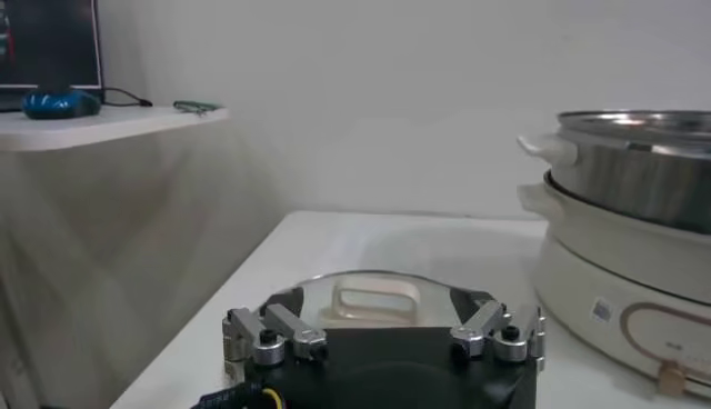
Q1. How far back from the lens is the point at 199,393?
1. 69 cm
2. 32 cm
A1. 2. 32 cm

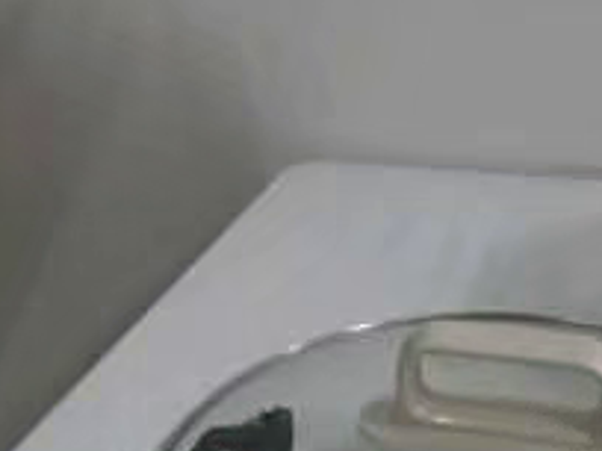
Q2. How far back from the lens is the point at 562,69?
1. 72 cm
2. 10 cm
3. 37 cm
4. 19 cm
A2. 1. 72 cm

